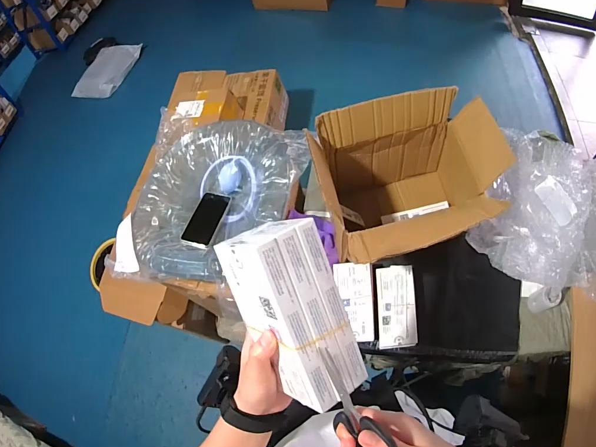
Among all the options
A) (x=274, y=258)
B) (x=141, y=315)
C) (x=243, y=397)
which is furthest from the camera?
(x=141, y=315)

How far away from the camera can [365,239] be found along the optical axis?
56.0cm

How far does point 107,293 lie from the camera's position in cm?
99.8

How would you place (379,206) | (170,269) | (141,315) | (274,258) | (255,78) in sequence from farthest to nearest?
(255,78) > (141,315) > (379,206) > (170,269) > (274,258)

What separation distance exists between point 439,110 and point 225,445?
0.637 meters

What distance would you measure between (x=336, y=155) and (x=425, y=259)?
29.6cm

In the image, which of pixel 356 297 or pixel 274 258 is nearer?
pixel 274 258

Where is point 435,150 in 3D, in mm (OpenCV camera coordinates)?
(308, -152, 753)

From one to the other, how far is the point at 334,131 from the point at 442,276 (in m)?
0.383

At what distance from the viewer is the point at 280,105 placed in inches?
58.11

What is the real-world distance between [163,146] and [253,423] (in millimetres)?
692

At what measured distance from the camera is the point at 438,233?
0.520 metres

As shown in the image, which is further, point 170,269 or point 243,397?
point 170,269

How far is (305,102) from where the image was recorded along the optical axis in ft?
6.657

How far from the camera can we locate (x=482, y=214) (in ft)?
1.681

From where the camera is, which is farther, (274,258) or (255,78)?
(255,78)

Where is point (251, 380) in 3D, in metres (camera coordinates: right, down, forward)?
(-0.038, 0.141, 0.299)

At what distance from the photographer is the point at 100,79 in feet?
6.838

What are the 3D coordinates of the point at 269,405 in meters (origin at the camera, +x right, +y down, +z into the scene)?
(-0.024, 0.179, 0.320)

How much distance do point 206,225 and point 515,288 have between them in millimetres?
704

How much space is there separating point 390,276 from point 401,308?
0.068 metres

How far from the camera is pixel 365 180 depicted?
0.789 metres

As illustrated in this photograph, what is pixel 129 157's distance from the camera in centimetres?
199.8
